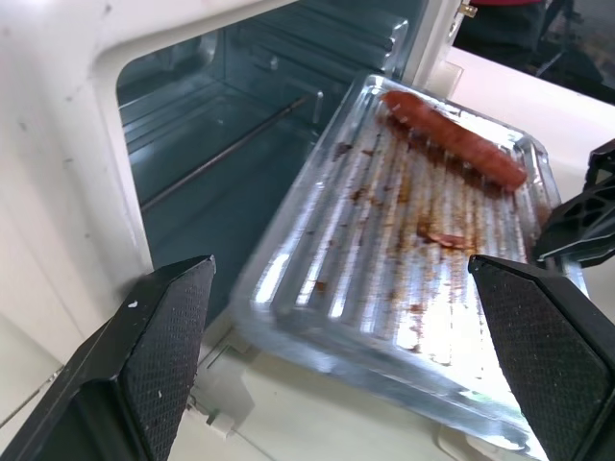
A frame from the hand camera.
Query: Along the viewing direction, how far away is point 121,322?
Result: 0.068 m
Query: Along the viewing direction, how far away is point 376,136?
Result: 0.230 m
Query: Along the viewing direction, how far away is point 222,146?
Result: 0.305 m
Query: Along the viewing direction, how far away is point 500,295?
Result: 0.088 m
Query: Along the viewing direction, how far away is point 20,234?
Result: 0.076 m
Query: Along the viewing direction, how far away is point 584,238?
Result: 0.172 m
